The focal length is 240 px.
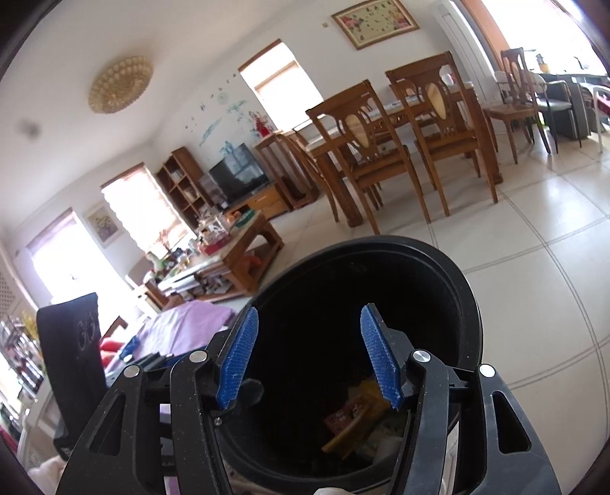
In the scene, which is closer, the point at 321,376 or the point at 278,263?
the point at 321,376

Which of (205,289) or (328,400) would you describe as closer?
(328,400)

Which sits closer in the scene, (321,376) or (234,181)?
(321,376)

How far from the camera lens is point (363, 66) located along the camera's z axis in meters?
2.296

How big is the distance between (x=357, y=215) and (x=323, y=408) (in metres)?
1.746

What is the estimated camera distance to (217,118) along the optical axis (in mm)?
3206

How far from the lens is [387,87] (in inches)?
93.89

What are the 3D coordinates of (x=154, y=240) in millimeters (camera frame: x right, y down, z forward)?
(-2671, -270, 3538)

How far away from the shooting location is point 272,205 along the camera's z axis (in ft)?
11.045

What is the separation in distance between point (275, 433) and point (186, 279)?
2140 mm

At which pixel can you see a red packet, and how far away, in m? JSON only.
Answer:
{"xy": [345, 413], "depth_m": 0.325}

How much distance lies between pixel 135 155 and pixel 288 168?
3.166 meters

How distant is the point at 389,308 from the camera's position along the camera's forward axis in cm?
29.4

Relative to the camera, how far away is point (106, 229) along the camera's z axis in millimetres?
2798

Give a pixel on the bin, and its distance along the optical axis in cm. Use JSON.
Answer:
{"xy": [450, 274], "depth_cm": 17.4}

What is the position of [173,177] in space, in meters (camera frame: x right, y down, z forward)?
(-2.439, -1.444, 3.679)

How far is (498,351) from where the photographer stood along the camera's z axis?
0.615 m

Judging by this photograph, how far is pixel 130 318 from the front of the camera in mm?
2824

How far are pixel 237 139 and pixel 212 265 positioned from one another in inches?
98.74
